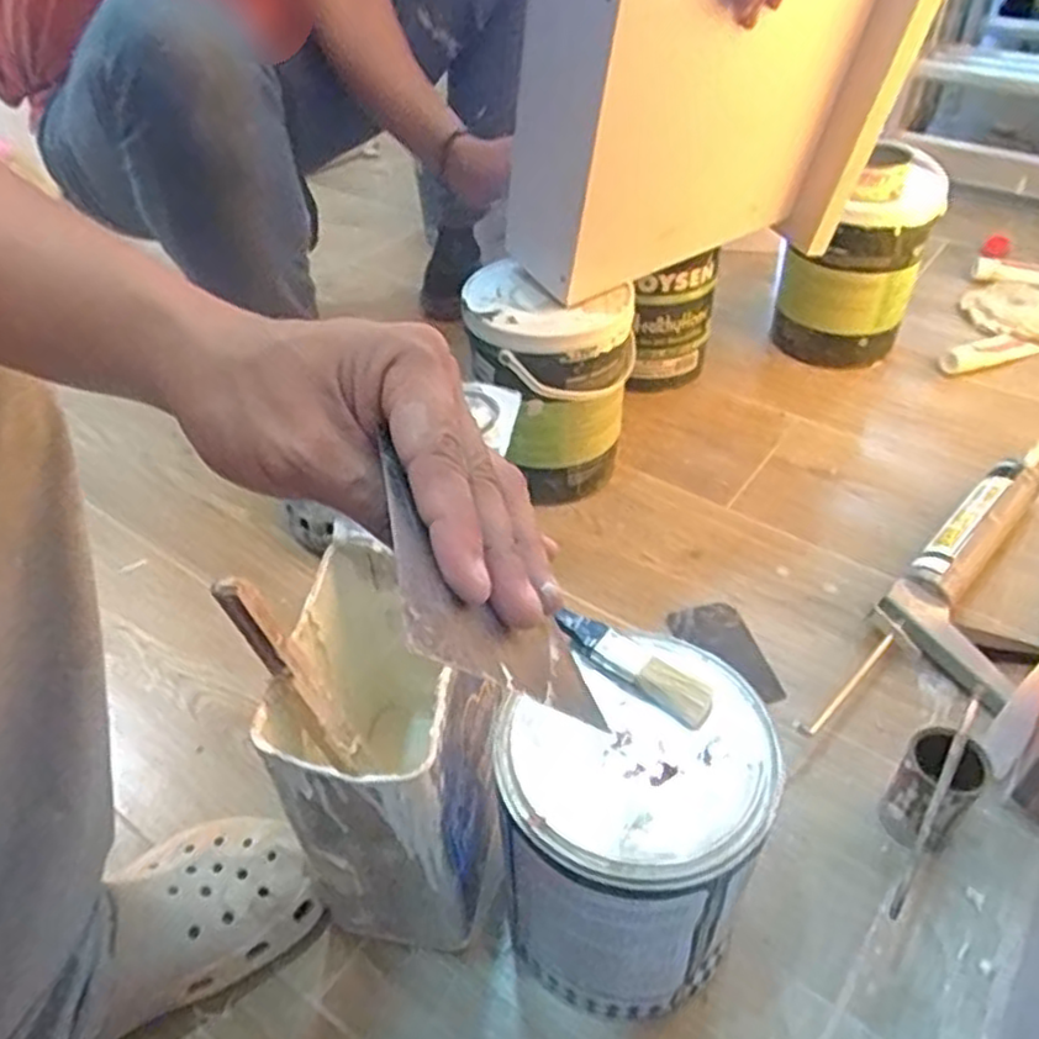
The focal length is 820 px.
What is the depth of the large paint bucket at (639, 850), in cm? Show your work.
Edge pixels: (637, 632), (637, 1019)
Real size ≈ 25.1 cm
Size in pixels = 1019 − 632 = 387 px
Distance = focal length × real size ÷ size in pixels = 820 × 25.1 ÷ 387 = 53.2 cm
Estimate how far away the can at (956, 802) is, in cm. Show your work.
Edge pixels: (955, 731), (899, 844)
Real size ≈ 9.3 cm
Size in pixels = √((955 − 899)² + (844 − 731)²) = 126 px
Distance = focal length × real size ÷ size in pixels = 820 × 9.3 ÷ 126 = 60.5 cm
